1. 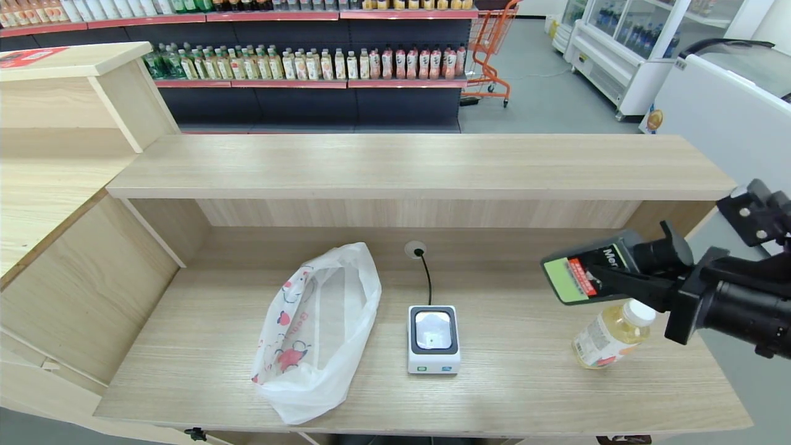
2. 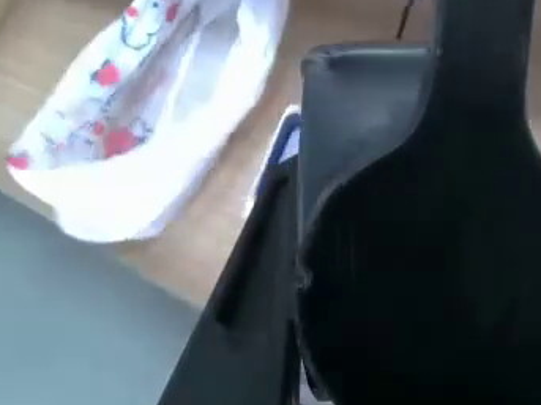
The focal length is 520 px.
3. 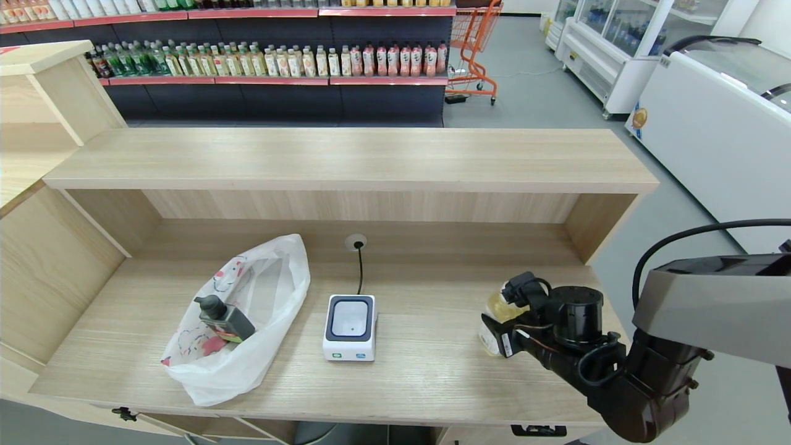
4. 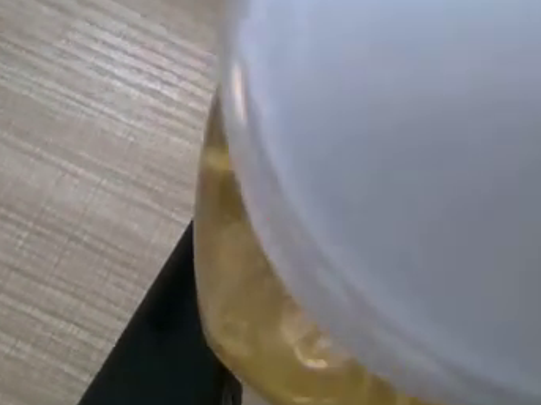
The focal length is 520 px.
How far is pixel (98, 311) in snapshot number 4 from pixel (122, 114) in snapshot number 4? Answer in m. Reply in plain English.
Estimated: 0.075 metres.

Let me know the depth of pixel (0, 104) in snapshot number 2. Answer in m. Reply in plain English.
About 0.732 metres from the camera.

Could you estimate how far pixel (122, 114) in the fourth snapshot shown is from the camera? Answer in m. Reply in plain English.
It's about 0.209 metres away.

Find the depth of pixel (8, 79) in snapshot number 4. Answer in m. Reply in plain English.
The depth is 0.216 metres.

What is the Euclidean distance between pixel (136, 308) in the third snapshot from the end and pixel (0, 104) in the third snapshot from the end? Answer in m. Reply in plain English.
Around 0.831 metres.

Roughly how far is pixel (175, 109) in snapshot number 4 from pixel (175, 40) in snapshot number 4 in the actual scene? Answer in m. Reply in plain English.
Close to 0.030 metres.

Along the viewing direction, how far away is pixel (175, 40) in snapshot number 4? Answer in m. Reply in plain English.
0.215 metres from the camera.

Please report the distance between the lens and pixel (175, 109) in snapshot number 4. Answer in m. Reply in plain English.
0.208 metres.

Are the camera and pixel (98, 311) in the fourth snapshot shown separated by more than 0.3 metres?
No.

